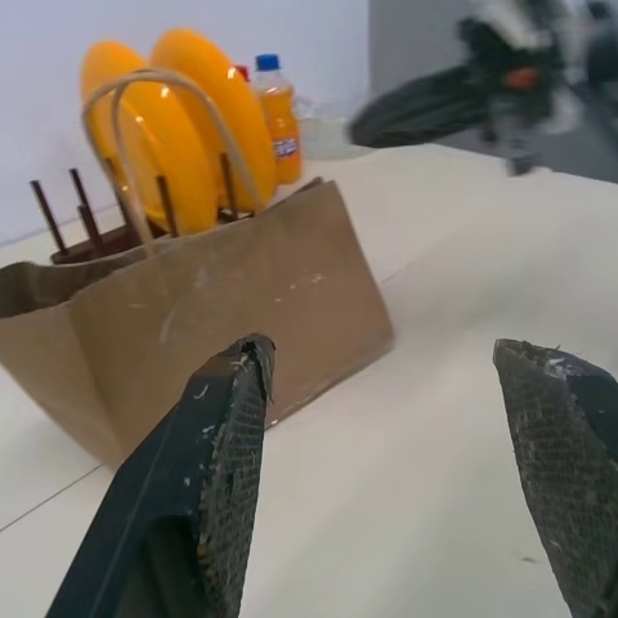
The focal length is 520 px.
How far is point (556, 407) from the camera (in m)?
0.076
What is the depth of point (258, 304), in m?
0.311
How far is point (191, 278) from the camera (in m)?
0.282
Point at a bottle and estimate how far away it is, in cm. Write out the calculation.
Location: (277, 93)
Endpoints: (264, 54), (298, 179)
Apparent span = sqrt((298 - 264)^2 + (179 - 54)^2) = 130 px
Real span: about 16.0 cm
Distance from the camera = focal length * real span / apparent span = 520 * 16.0 / 130 = 64.0 cm
